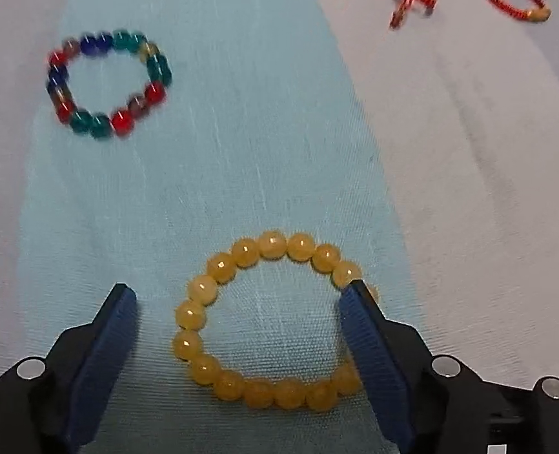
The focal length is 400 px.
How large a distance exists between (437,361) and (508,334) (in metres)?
0.071

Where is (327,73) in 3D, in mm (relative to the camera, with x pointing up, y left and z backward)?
(70, -23, -172)

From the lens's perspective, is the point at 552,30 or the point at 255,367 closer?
the point at 255,367

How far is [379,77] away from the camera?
173 millimetres

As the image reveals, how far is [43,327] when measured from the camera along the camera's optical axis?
11.8 centimetres

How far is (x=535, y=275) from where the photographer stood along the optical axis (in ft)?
0.461

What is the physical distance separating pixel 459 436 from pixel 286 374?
67mm

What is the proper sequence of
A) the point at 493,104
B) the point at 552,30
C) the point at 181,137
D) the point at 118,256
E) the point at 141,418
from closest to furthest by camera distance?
the point at 141,418 < the point at 118,256 < the point at 181,137 < the point at 493,104 < the point at 552,30

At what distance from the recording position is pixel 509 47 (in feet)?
0.641

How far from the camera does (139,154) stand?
14.8cm

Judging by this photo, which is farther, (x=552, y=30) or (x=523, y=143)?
(x=552, y=30)

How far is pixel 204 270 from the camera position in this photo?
0.435ft

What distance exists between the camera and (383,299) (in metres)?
0.134

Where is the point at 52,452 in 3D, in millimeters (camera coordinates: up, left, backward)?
(-47, 43, -61)

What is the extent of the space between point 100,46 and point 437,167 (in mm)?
169

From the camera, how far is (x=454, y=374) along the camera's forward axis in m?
0.079

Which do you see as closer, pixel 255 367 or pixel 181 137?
pixel 255 367

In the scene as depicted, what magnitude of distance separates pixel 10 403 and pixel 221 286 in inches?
3.15

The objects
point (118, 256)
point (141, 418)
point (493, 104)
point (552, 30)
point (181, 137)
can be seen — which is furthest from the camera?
point (552, 30)

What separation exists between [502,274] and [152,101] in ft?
0.530

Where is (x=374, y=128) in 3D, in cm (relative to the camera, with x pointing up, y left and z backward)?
(4.1, -4.1, -16.1)

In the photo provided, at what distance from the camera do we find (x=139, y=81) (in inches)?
6.40

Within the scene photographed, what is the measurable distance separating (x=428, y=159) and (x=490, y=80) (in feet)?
0.247
